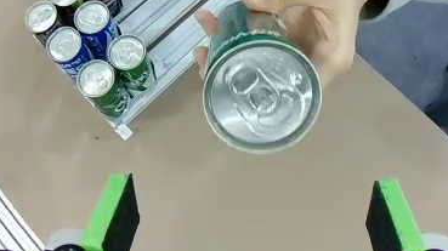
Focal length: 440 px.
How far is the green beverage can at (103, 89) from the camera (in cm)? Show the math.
Real size ≈ 4.4 cm
Opposite edges: (90, 99), (117, 80)
Size in the image = √((117 − 90)² + (99 − 80)²) = 33 px
Distance = focal length × real size ÷ size in the image = 440 × 4.4 ÷ 33 = 58.7 cm
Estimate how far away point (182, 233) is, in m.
0.625
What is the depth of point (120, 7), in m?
0.726
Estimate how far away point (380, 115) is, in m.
0.708
